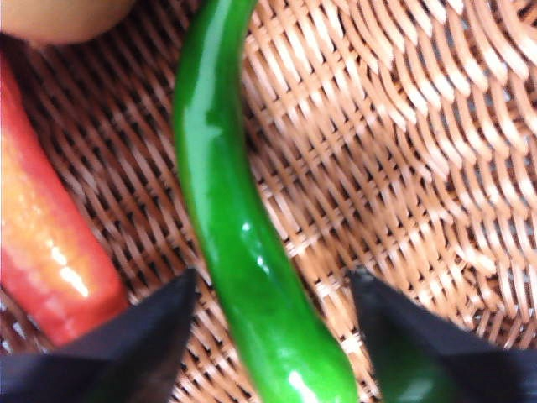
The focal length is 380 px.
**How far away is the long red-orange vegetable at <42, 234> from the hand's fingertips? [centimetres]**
7.2 centimetres

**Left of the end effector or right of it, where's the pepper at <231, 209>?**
left

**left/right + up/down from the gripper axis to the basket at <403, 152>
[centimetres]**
4.5 centimetres right, then 4.1 centimetres up

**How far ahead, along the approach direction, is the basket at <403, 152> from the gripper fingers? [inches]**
0.7 inches

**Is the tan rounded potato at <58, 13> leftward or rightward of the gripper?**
left

